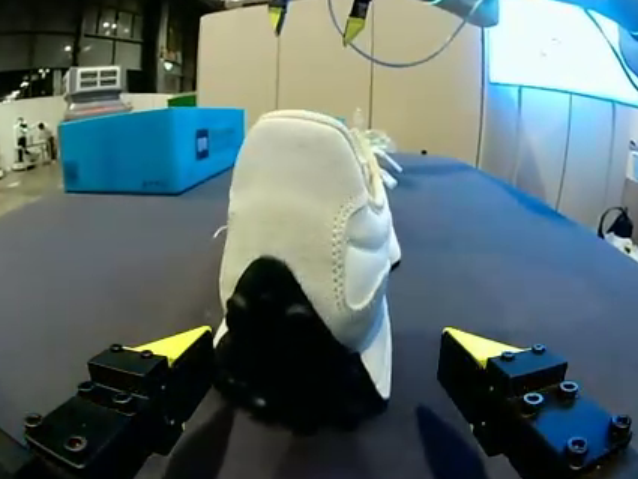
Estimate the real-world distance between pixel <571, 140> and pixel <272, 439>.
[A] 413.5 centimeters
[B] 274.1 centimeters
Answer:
[B] 274.1 centimeters
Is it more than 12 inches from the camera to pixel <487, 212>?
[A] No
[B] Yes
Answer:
[B] Yes
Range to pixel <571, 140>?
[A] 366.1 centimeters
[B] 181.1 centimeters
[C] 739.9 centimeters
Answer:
[B] 181.1 centimeters
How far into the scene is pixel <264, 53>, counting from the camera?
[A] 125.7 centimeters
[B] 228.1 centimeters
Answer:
[B] 228.1 centimeters
